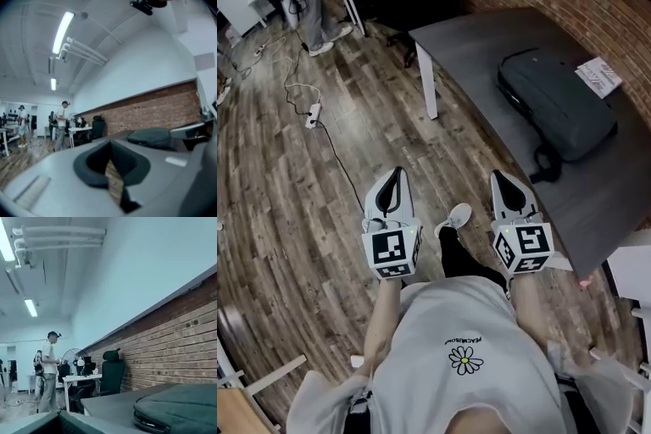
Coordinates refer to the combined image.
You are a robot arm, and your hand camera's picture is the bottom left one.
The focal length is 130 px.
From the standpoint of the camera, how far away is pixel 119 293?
1.595 m

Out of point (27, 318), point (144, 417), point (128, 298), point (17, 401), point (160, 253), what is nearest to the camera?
point (144, 417)

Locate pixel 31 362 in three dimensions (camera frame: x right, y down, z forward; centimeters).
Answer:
(-260.0, 125.6, 361.9)

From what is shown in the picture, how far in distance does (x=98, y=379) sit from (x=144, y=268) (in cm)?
176.9

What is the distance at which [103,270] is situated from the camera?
1948 millimetres

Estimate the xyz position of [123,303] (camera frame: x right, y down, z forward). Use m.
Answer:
(0.174, -0.256, 1.534)

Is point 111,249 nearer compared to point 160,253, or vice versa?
point 160,253

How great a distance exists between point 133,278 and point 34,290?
7.366 ft

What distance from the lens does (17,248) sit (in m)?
1.439

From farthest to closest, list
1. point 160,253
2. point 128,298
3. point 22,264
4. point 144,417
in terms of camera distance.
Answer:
point 22,264, point 128,298, point 160,253, point 144,417

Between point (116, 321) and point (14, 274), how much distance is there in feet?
6.692

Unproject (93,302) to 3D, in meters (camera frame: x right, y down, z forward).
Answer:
(-0.267, -0.441, 2.424)

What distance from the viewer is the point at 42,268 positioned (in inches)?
80.71

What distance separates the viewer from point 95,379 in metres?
2.024

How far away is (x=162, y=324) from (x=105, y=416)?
0.953 meters

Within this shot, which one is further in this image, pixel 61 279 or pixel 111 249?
pixel 61 279

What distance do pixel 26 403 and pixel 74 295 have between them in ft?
10.807

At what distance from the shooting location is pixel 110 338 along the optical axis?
2.153 m

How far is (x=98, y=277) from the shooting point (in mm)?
2132

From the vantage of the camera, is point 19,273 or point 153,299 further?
point 19,273

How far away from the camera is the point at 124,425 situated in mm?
425

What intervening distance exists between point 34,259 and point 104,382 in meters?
2.504

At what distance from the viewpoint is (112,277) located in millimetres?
1706
